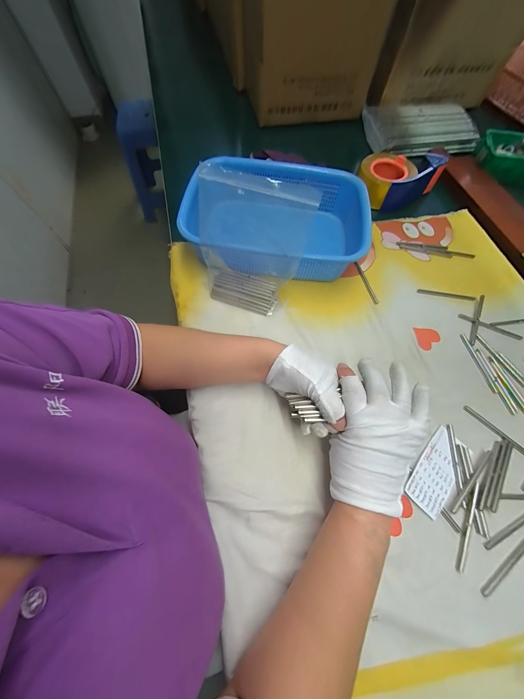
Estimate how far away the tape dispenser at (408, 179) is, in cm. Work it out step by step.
Opposite edges: (358, 171), (444, 169)
Real size ≈ 17.0 cm
Apparent size = √((444 - 358)² + (171 - 169)²) = 86 px
Focal length ≈ 240 px
Distance from the camera = focal length × real size / apparent size = 240 × 17.0 / 86 = 47.4 cm
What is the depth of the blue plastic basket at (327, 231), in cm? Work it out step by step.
Opposite edges: (179, 206), (372, 233)
Real size ≈ 32.4 cm
Apparent size = √((372 - 179)² + (233 - 206)²) = 195 px
Distance from the camera = focal length × real size / apparent size = 240 × 32.4 / 195 = 39.9 cm
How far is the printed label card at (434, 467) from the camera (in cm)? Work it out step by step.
Opposite edges: (448, 431), (410, 499)
Real size ≈ 9.4 cm
Apparent size = √((448 - 410)² + (499 - 431)²) = 78 px
Distance from the camera = focal length × real size / apparent size = 240 × 9.4 / 78 = 28.9 cm
